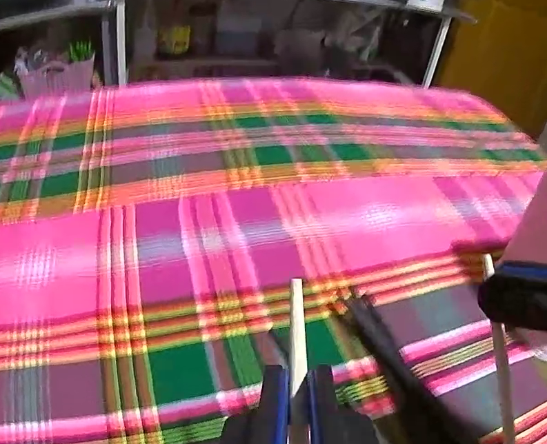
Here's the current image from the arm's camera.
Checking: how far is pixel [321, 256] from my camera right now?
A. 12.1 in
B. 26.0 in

A

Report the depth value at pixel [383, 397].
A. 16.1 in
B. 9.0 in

B

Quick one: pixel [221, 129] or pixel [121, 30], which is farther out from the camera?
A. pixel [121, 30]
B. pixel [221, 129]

A

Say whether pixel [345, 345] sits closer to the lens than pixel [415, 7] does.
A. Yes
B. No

A

